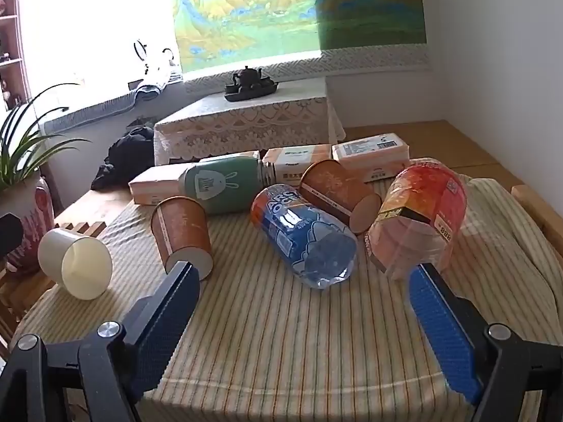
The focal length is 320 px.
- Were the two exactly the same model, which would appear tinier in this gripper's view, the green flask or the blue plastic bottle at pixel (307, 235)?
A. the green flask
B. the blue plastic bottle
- A. the green flask
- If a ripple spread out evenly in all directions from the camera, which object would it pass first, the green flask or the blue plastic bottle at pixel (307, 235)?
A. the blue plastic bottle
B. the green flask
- A. the blue plastic bottle
